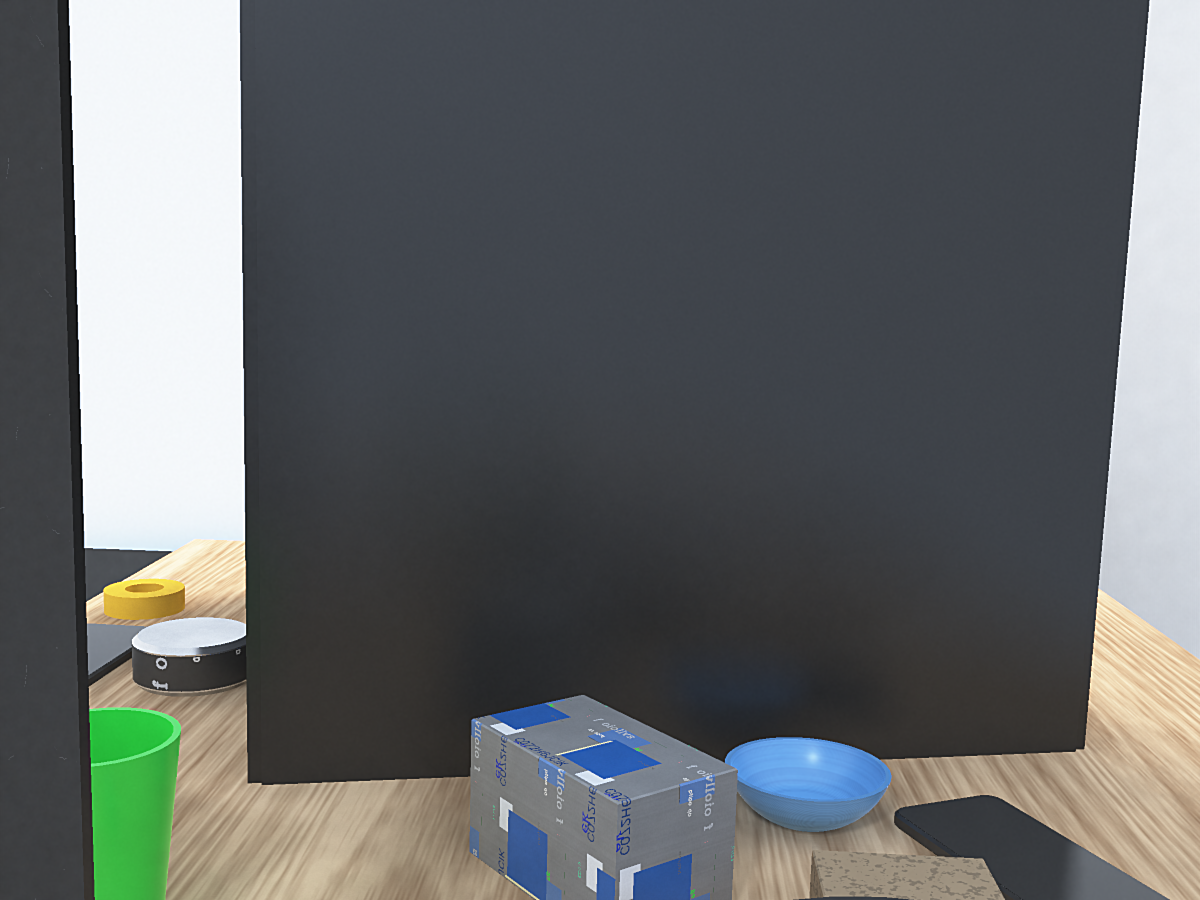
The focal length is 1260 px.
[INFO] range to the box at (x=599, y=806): 0.56 meters
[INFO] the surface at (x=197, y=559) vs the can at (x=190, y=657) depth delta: 0.41 meters
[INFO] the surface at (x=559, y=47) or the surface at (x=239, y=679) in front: the surface at (x=559, y=47)
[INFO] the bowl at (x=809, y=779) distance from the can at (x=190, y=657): 0.43 meters
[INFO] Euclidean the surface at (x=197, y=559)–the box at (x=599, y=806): 0.83 meters
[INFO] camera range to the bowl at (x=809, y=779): 0.74 meters
